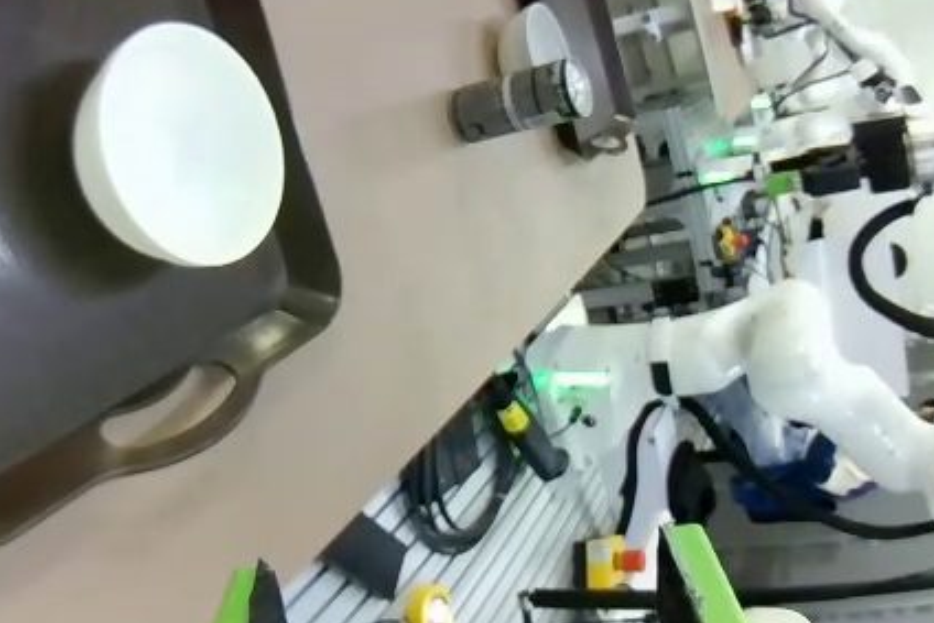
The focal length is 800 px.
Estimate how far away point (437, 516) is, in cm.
83.1
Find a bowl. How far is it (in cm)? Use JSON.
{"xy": [177, 141], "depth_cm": 33.5}
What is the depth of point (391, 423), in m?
0.54
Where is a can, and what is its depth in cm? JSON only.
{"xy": [538, 97], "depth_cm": 63.5}
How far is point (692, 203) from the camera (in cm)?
264.2
